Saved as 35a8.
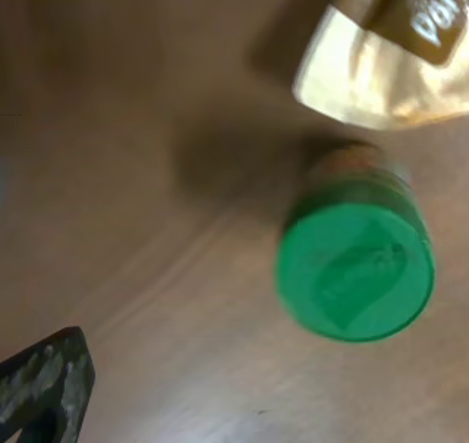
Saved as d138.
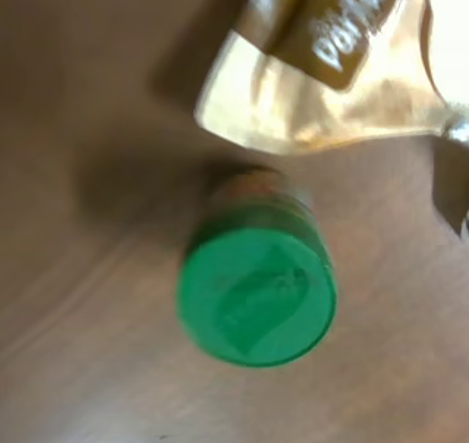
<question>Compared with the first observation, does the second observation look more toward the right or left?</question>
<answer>Right</answer>
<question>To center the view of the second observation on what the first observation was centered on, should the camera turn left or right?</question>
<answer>Left</answer>
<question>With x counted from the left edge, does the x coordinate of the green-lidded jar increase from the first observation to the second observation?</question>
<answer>No</answer>
